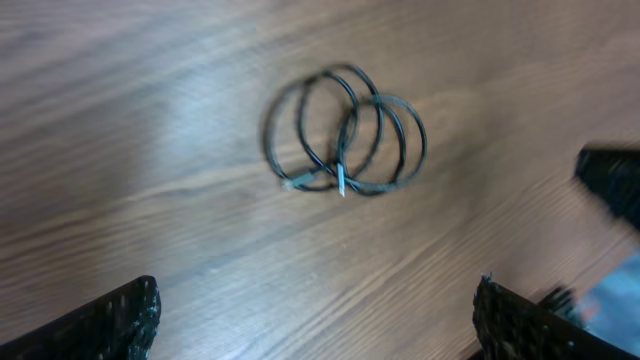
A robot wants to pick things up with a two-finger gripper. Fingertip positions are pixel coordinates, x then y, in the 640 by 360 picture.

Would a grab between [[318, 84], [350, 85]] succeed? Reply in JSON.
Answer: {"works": false, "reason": "slips"}

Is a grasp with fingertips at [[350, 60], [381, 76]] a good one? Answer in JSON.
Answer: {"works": false, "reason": "misses"}

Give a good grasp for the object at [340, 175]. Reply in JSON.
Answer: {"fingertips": [[328, 117], [373, 123]]}

